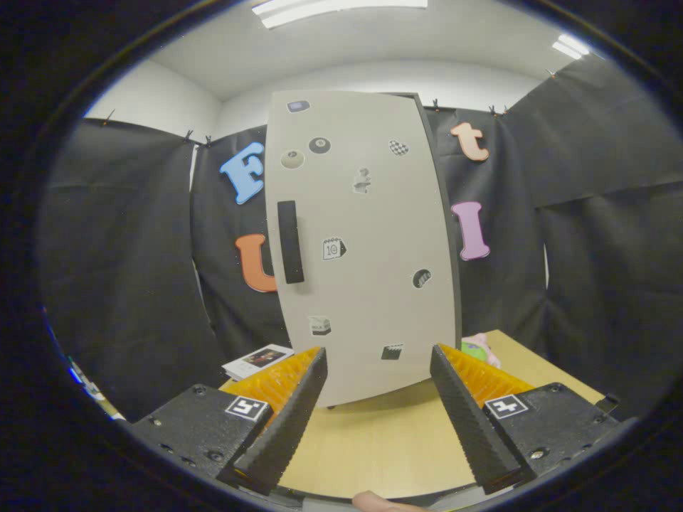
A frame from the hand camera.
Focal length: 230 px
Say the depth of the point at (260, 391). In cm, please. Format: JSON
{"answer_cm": 9.1}

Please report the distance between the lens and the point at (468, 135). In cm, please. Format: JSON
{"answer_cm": 90.3}

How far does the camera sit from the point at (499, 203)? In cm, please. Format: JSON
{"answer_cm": 89.4}

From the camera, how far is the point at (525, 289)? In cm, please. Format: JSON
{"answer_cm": 86.1}

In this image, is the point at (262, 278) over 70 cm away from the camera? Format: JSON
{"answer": true}

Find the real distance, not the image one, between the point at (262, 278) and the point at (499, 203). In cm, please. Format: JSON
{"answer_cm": 119.4}

